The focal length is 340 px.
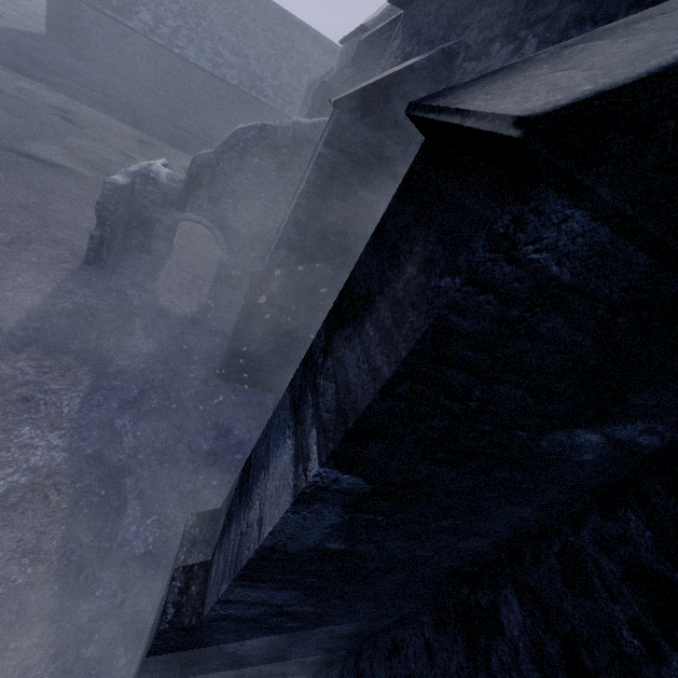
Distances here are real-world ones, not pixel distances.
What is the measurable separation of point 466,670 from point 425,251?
1.88 metres

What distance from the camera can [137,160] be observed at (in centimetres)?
1303

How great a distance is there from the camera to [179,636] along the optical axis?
1839 millimetres

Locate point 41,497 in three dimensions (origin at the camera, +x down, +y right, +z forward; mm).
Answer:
(1770, -3322, 3824)

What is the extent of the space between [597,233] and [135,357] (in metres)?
6.61

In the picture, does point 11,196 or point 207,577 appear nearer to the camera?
point 207,577

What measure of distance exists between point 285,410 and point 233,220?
7.55 meters

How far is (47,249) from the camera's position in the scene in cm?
697

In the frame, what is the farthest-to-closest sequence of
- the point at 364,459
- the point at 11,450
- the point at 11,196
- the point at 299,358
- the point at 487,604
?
the point at 11,196 > the point at 299,358 > the point at 11,450 > the point at 487,604 > the point at 364,459

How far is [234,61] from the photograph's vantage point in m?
25.5

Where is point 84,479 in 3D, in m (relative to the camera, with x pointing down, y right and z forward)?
(1.70, -3.08, 4.15)

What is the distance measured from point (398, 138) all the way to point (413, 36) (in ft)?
9.94

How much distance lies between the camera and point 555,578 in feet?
4.42

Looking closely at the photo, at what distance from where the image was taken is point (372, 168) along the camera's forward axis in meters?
4.53

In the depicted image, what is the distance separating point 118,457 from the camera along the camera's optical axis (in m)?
4.52

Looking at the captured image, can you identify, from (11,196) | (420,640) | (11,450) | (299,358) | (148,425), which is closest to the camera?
(420,640)

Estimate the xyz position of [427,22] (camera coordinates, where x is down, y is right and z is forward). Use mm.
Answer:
(-4879, 1359, 5344)

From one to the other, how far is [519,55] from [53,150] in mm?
13167

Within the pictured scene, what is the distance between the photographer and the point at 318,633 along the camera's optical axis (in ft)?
6.72

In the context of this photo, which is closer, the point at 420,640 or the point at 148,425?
the point at 420,640

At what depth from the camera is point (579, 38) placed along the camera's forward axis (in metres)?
0.96

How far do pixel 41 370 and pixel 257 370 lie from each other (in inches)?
123

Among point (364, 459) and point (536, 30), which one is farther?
point (536, 30)
